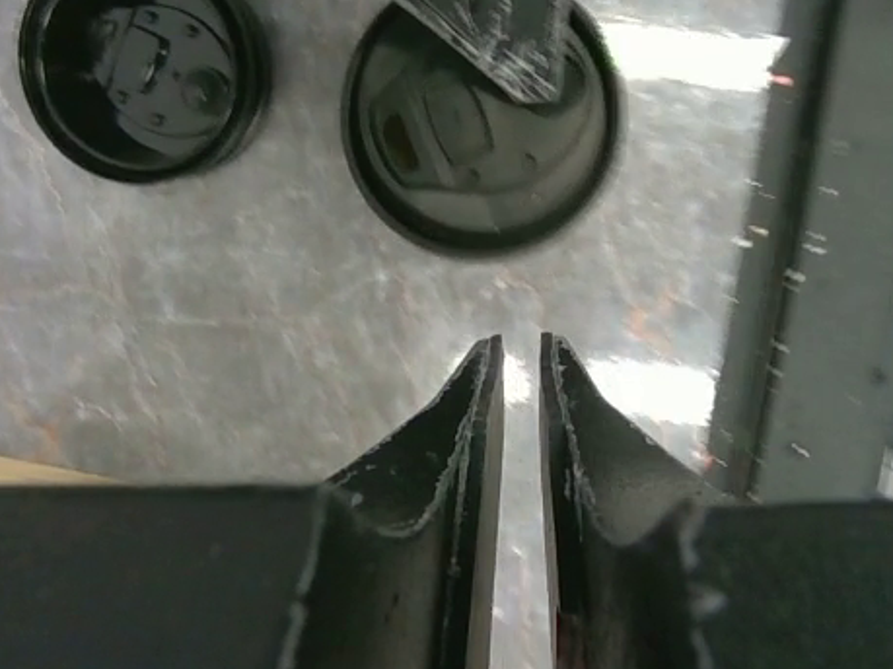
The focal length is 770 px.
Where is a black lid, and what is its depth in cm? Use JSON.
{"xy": [142, 53], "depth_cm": 29.6}
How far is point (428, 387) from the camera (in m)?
0.343
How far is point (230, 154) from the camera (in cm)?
30.8
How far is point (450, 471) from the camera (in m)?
0.085
